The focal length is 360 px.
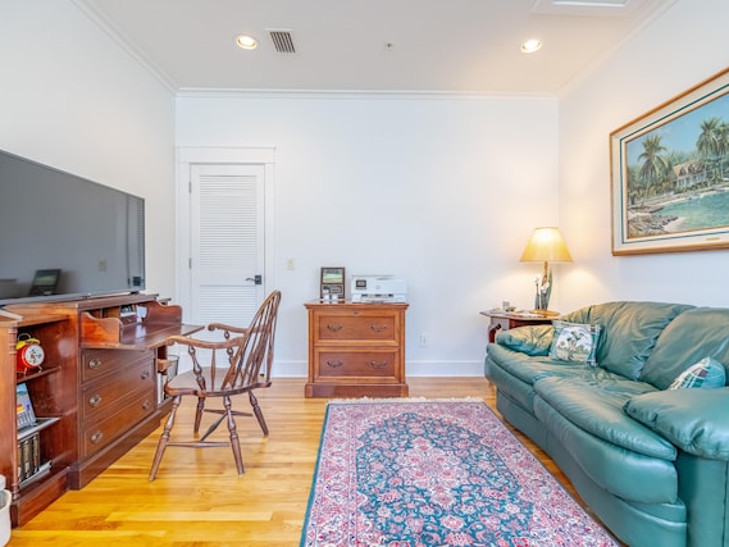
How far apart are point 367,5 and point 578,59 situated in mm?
1804

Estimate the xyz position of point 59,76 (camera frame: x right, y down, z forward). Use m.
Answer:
(-1.80, -1.16, 2.20)

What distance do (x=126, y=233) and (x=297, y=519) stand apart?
2.02 m

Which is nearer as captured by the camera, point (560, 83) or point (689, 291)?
point (689, 291)

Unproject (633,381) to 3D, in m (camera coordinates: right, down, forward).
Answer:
(1.44, 0.58, 1.91)

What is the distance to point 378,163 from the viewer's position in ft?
11.5

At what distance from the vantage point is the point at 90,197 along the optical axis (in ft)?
6.86

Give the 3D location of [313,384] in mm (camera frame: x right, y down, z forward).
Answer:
(-412, 908, 2979)

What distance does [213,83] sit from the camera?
3378 mm

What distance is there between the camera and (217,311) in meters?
3.53

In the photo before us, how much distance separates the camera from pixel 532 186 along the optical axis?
351cm

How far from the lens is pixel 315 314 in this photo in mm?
2991

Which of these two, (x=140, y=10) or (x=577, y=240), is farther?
(x=577, y=240)

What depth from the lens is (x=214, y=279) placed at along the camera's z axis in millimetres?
3528

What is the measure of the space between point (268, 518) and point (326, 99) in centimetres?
333

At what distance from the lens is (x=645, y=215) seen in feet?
7.81

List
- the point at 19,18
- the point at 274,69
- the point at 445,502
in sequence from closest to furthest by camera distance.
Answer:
the point at 445,502 → the point at 19,18 → the point at 274,69

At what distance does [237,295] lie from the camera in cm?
353

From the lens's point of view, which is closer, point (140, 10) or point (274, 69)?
point (140, 10)

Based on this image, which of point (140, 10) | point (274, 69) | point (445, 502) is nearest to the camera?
point (445, 502)

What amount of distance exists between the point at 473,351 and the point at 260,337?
2257mm

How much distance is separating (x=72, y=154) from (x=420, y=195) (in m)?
2.65

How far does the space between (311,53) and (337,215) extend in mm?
1350
